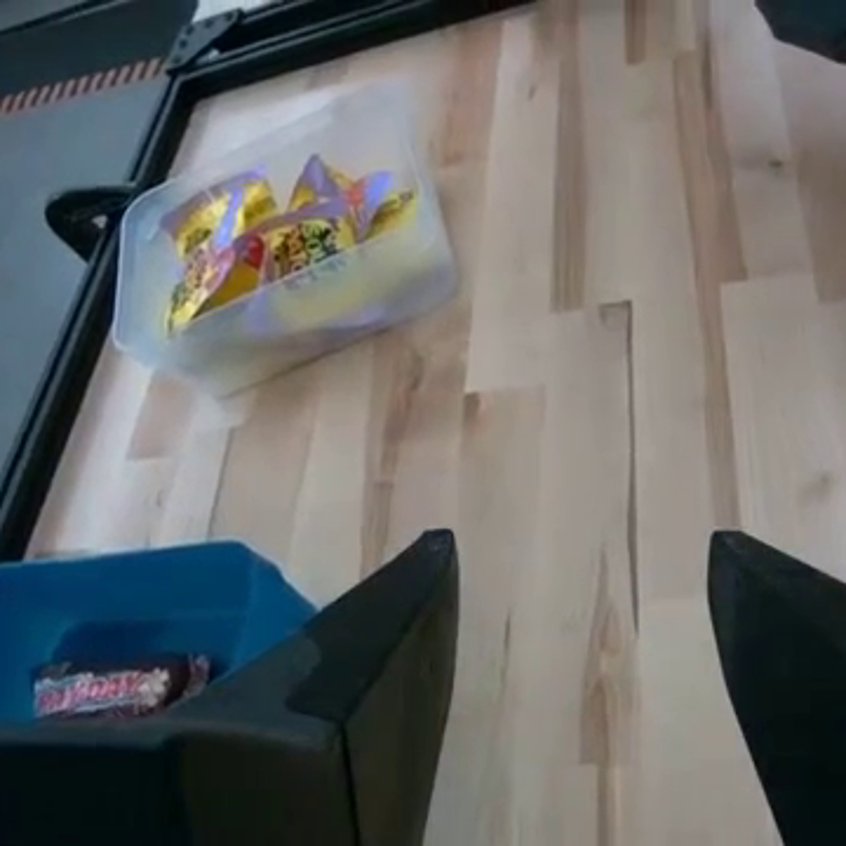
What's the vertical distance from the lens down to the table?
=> approximately 0.307 meters
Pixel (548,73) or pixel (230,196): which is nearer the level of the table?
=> pixel (548,73)
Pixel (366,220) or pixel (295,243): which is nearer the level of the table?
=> pixel (366,220)
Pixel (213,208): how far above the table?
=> approximately 0.047 meters
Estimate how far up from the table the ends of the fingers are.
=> approximately 0.204 meters
